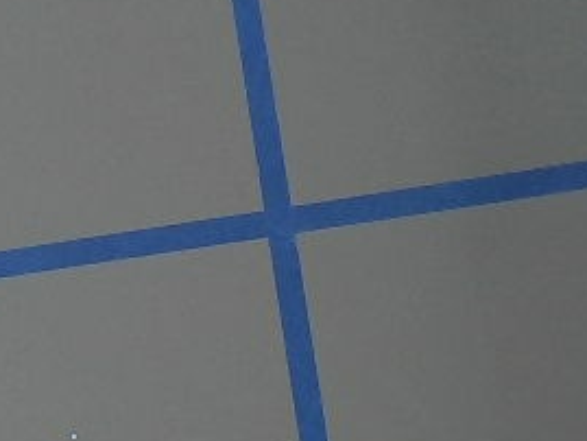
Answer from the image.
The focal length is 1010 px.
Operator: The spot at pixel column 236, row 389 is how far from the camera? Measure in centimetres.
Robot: 37.5 cm
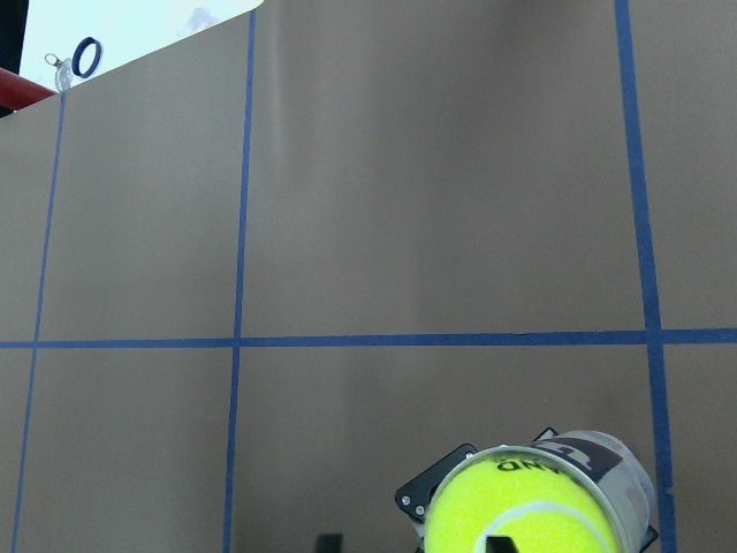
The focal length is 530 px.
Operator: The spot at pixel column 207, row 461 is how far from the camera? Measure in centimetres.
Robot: 57.3 cm
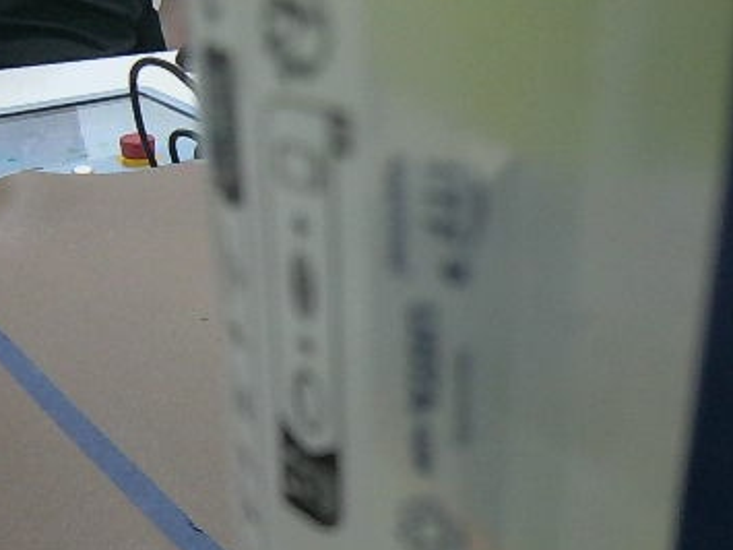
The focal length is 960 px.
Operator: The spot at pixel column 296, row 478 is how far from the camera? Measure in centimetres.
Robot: 8.0 cm
